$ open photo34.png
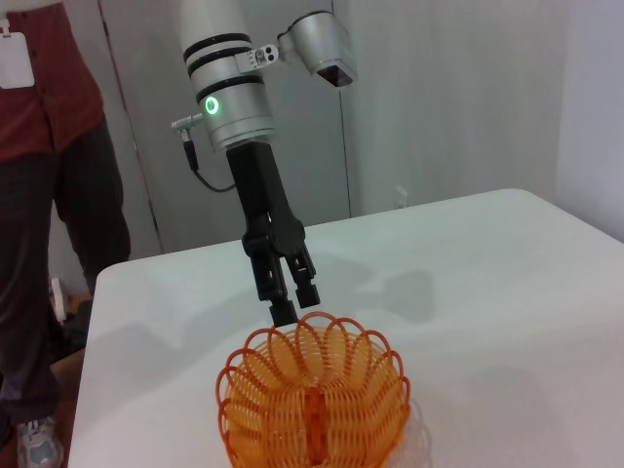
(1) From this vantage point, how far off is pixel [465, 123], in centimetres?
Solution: 106.6
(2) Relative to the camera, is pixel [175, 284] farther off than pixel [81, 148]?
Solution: no
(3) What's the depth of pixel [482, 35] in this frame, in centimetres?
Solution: 94.8
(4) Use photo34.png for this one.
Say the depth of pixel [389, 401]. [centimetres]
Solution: 42.3
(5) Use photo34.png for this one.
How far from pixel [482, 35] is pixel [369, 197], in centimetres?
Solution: 90.3
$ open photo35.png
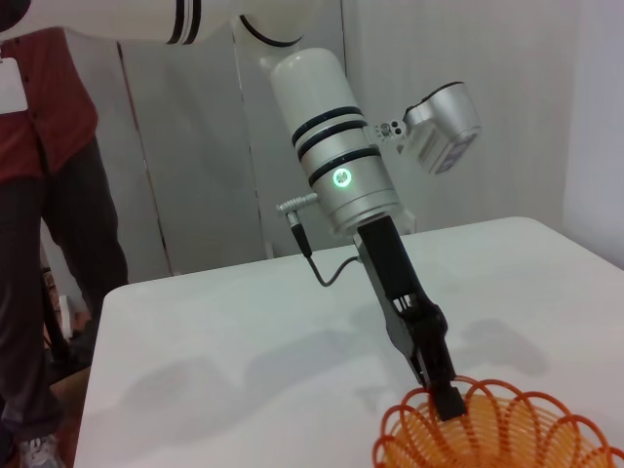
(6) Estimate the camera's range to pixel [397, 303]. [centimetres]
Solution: 39.5
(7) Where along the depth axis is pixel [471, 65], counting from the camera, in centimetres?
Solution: 102.8
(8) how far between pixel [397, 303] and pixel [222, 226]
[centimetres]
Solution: 166.1
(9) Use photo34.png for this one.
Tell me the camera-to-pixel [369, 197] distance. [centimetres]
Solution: 182.1
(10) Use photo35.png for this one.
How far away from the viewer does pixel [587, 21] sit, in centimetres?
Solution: 71.3
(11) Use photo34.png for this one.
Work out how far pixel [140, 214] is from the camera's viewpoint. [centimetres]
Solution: 197.3
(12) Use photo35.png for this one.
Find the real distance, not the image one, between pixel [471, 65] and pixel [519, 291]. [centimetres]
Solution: 50.7
